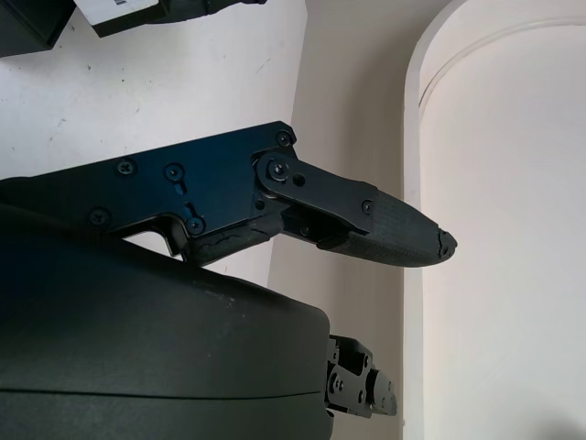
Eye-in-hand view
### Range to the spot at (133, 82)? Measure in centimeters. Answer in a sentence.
Looking through the camera, the spot at (133, 82) is about 33 centimeters away.

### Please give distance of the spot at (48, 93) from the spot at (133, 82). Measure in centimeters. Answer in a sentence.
The direct distance between the spot at (48, 93) and the spot at (133, 82) works out to 9 centimeters.

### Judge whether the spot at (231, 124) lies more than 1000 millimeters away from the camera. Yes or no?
no

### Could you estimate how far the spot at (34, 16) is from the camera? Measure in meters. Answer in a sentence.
Measured from the camera, the spot at (34, 16) is 0.18 meters away.

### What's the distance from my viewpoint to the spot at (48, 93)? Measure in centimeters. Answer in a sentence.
The depth of the spot at (48, 93) is 24 centimeters.

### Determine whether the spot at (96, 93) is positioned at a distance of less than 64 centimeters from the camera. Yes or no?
yes

